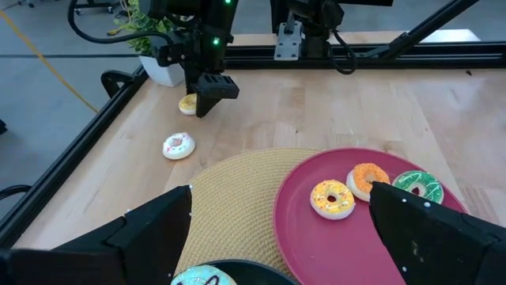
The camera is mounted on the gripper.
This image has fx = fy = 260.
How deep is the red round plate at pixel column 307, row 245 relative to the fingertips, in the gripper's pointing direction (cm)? The red round plate at pixel column 307, row 245: 12.0 centimeters.
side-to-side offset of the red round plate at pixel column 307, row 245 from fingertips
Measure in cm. 4.5 centimeters to the right, more or less.
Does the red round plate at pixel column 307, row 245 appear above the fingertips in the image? No.
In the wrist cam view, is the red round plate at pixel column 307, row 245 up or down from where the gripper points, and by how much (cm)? Offset is 13.5 centimeters down.
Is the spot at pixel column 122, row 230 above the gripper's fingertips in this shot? No.
